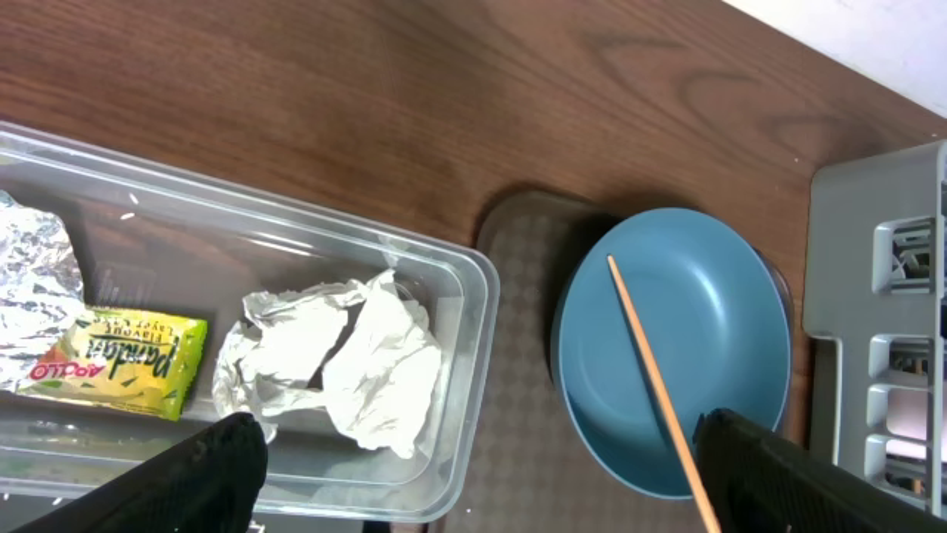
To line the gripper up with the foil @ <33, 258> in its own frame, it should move 232 millimetres to the left and 33 millimetres down.
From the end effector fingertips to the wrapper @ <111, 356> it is 259 millimetres.
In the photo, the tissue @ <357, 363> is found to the left of the gripper.
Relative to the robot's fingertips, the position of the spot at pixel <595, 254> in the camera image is higher.
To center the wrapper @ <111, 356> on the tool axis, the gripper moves 200 millimetres to the left and 86 millimetres down.
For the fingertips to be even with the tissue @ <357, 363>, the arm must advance 158 millimetres.
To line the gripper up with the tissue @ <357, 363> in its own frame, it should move 70 millimetres to the left and 103 millimetres down.
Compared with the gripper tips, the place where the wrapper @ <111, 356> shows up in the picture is higher.
